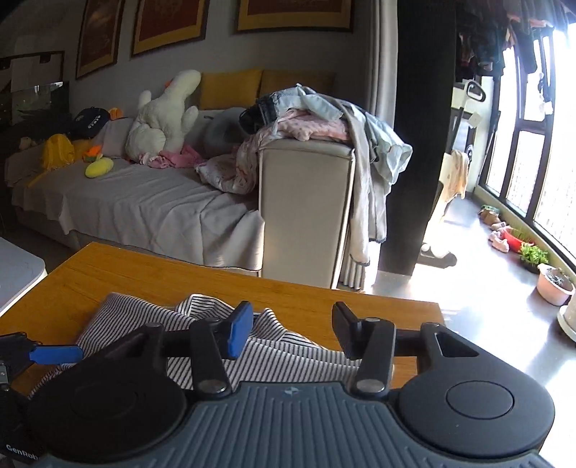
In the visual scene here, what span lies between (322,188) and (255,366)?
53.3cm

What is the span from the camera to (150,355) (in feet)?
0.214

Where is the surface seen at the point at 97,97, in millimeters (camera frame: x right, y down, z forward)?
(-1658, -1257, 1585)

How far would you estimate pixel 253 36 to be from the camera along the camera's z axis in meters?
1.205

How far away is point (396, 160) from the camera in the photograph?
0.840 m

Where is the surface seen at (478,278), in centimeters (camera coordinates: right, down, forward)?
(113.7, 21.0, 133.0)

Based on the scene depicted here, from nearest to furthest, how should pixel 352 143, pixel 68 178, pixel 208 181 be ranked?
pixel 352 143
pixel 208 181
pixel 68 178

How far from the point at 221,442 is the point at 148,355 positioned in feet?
0.128

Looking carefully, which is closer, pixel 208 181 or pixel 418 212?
pixel 208 181

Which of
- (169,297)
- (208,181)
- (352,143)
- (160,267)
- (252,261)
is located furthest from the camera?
(208,181)

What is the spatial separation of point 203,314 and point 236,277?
0.104m

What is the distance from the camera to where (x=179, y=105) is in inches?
47.84

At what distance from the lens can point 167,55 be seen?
134.6 centimetres

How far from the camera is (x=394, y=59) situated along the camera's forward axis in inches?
31.05

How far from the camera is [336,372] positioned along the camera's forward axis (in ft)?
0.615

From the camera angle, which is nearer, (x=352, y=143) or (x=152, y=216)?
(x=352, y=143)

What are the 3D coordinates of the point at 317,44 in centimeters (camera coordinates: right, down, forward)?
(14.4, -108.8, 115.7)

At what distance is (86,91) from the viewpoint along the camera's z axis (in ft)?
5.211

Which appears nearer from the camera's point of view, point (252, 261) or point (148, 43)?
point (252, 261)

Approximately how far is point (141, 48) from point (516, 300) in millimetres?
3019

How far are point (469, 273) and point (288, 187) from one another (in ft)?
4.424

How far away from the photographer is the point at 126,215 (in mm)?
869

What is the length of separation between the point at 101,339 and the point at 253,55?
158.6 cm
